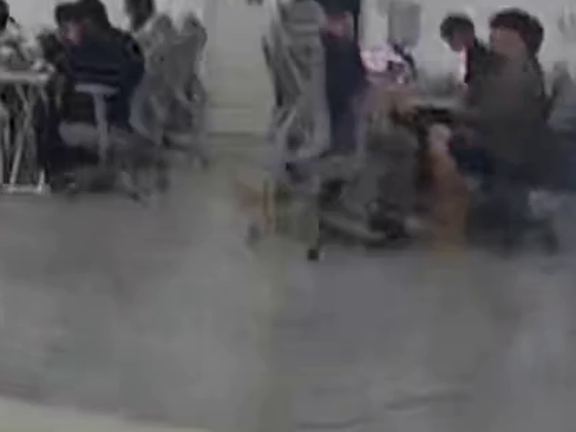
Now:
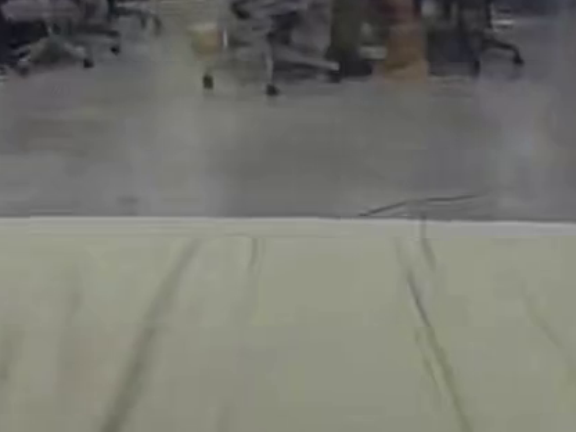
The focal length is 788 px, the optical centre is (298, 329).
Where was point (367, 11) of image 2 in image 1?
[414, 185]
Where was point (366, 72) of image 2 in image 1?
[406, 242]
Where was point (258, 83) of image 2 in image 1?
[301, 243]
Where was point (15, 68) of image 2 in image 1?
[65, 191]
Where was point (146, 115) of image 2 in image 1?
[189, 262]
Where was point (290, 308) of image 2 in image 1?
out of view
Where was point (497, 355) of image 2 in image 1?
out of view
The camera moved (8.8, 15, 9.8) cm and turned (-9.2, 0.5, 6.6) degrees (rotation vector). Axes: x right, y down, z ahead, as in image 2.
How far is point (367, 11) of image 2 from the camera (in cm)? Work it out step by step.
Same point in image 1: (414, 185)
Lens distortion: too large to triangulate
Depth by eye ≈ 375.5 cm
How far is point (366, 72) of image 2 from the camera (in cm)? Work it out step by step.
Same point in image 1: (406, 242)
Lens distortion: too large to triangulate
Depth by eye ≈ 388.7 cm
